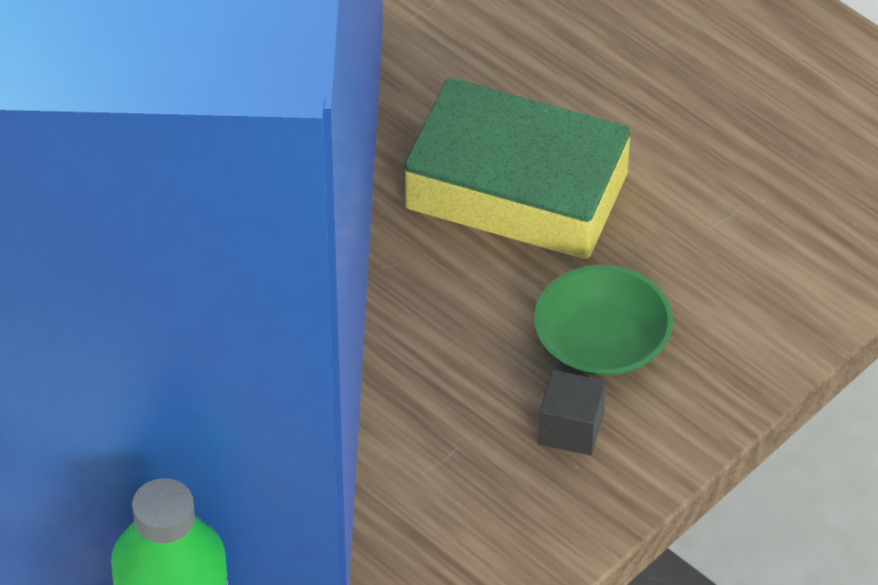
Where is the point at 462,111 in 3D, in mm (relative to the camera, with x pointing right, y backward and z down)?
(13, -2143, -105)

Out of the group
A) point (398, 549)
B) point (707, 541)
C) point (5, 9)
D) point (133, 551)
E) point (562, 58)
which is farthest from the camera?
point (707, 541)

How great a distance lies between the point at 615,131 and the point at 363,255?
0.592 feet

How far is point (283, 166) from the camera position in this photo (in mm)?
1679

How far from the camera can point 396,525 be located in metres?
2.009

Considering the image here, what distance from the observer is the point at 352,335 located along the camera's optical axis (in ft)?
6.367

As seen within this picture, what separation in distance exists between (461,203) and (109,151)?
47.8cm

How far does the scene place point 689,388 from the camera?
6.781 ft

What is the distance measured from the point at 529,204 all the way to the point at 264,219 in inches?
16.38

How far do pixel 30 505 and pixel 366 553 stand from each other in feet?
0.660

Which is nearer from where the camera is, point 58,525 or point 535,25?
point 58,525

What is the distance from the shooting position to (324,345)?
1781mm

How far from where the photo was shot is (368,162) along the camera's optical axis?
2.079 metres

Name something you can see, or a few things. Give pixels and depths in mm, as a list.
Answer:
- cube [572, 412]: 2018 mm

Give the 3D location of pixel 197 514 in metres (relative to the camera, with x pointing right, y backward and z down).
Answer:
(-0.124, -1.894, 0.113)

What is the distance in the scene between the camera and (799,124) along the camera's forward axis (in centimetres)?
219.0

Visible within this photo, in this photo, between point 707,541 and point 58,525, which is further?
point 707,541

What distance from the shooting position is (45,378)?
180.9 cm
